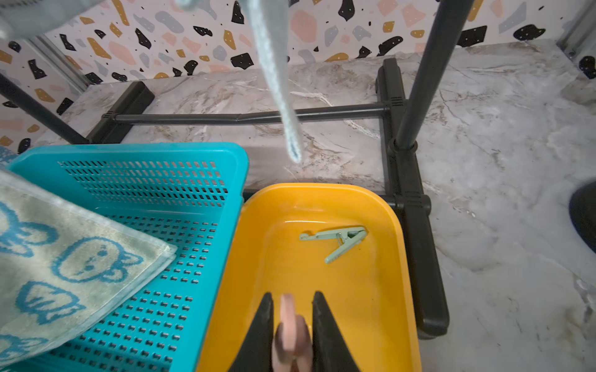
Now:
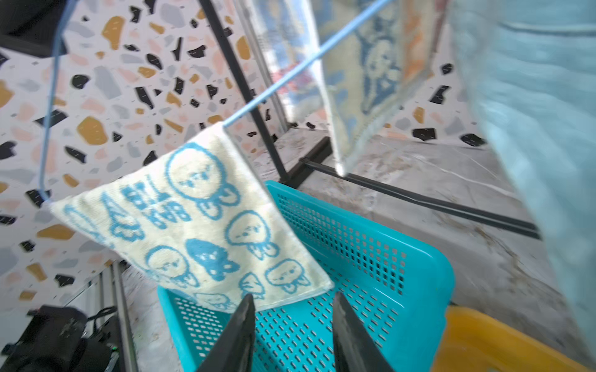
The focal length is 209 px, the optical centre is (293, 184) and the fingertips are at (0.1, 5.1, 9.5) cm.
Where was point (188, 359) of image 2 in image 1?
out of view
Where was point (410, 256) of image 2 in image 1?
[218, 162]
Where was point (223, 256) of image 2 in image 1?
out of view
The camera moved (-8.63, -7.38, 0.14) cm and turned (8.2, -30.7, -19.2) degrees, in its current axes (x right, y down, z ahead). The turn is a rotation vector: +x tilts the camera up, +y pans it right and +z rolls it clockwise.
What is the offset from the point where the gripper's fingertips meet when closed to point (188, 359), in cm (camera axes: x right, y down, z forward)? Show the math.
In image 1: out of view, so can't triangulate
Depth ≈ 23.6 cm
Right of the camera ≈ -11.9 cm
Down from the camera ≈ 18.5 cm
From the fingertips = (right, down, depth) - fingertips = (-11.9, 18.5, 23.6) - (0.1, 5.1, 9.5) = (-12.0, 13.4, 14.1) cm
Would closing now pinch that exact spot? no
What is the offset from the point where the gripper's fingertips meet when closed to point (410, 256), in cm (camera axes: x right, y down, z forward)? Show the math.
In image 1: (218, 162)
Lens distortion: small
With the camera's turn undone = (218, 162) rotated by (-8.2, 30.7, 19.2) degrees = (338, 189)
Disparity in x = 338 - 410 = -72 px
Pixels from centre = 338 - 293 = 45 px
Depth = (focal length · move right - pixels from centre · move ahead) / disparity = (209 · (-8.63) - 45 · 0.14) / (-72) = (-1803.67 - 6.3) / (-72) = -1809.97 / (-72) = 25.1 cm
Right of the camera ≈ 14.1 cm
Down from the camera ≈ 8.1 cm
From the fingertips = (right, down, depth) - fingertips = (14.1, 8.1, 25.1) - (0.1, 5.1, 9.5) = (14.0, 3.0, 15.6) cm
Would closing now pinch that exact spot? no
